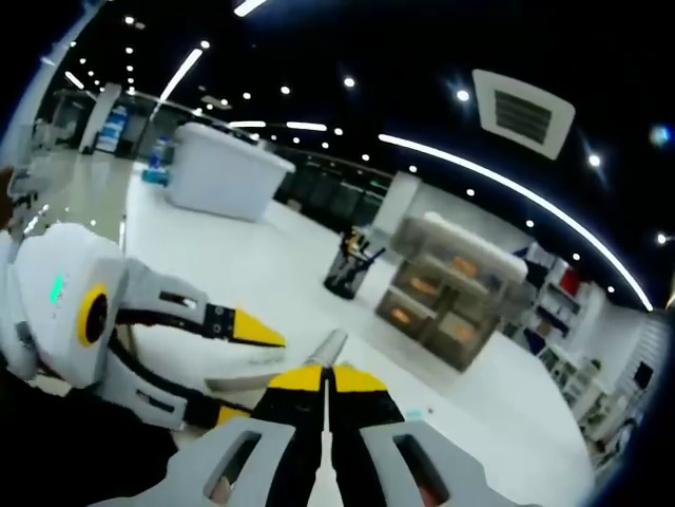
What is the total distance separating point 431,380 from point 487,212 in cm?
541.6

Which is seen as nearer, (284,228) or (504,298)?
(504,298)

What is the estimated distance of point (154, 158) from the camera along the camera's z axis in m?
0.796

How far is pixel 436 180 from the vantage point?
4738 millimetres

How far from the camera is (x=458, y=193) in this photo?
14.655 ft

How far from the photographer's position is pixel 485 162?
274.2 cm

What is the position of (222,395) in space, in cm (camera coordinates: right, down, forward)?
(-9.1, 11.2, 14.6)

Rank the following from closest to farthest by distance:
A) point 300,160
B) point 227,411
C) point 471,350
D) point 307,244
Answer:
point 227,411
point 471,350
point 307,244
point 300,160

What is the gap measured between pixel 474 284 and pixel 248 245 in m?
0.474

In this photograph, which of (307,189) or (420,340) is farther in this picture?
(307,189)

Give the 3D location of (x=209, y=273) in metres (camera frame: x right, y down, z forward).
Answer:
(-0.193, 0.019, 0.318)

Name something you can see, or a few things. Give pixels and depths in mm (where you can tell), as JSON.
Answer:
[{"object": "white worktop", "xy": [316, 274], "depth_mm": 547}, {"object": "dark mesh pen cup", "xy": [349, 273]}]

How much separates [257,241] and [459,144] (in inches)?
142.46

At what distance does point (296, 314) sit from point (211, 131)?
0.517 meters

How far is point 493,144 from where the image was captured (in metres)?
2.201

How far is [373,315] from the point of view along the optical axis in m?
0.451

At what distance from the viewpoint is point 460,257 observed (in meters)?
0.267

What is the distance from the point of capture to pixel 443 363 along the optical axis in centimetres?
34.7
